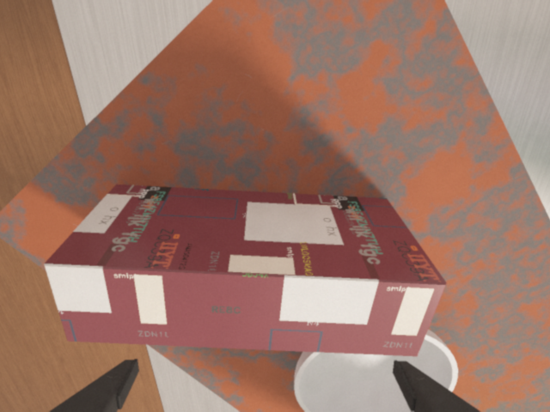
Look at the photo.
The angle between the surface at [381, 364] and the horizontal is 0 degrees.
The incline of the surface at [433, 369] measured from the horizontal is 53 degrees.
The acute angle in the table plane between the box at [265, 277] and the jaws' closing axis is 4 degrees.
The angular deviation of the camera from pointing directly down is 28 degrees.
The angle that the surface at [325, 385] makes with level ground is 38 degrees.
